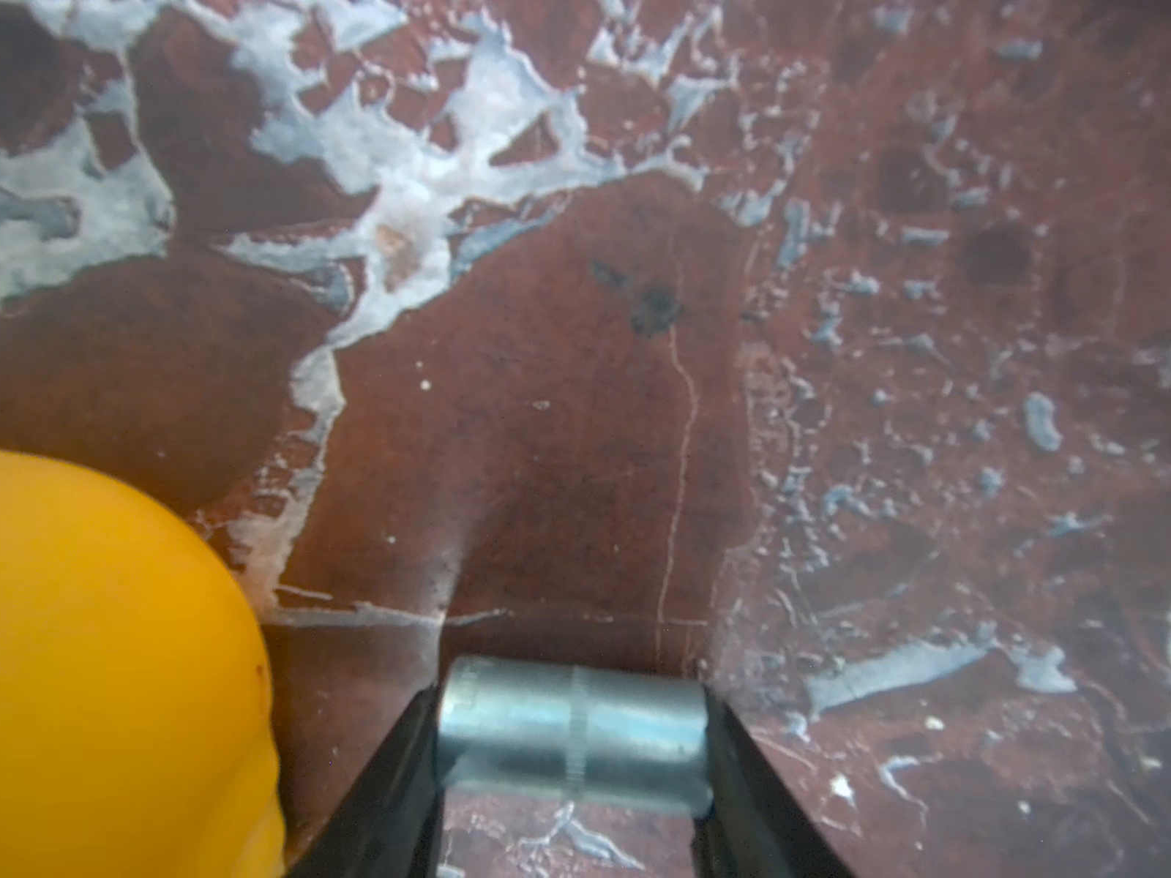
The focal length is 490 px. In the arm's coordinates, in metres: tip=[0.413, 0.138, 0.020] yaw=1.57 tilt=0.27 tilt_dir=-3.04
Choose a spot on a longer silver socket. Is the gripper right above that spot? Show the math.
Longer silver socket: at (577, 733)
Where the gripper would land: (566, 712)
Offset right in the picture ≈ 0.002 m
Offset up in the picture ≈ 0.005 m (measured in the arm's xy plane; from this camera angle, the point appears below the landing spot)
Picture right, in the arm's axes = (cos(yaw), sin(yaw)) = (cos(1.57), sin(1.57)) = (0.001, 1.000)
Picture up, in the arm's axes = (-sin(yaw), cos(yaw)) = (-1.000, 0.001)
Move = offset right × picture right + offset up × picture up = 0.002 × (0.001, 1.000) + 0.005 × (-1.000, 0.001) = (-0.005, 0.002) m
Goal = tip + move = (0.413, 0.138) + (-0.005, 0.002) = (0.408, 0.140) m
Length of the move = √((-0.005)² + 0.002²) = 0.005 m
Lined up (within 0.02 m)? 0.005 < 0.02, so yes
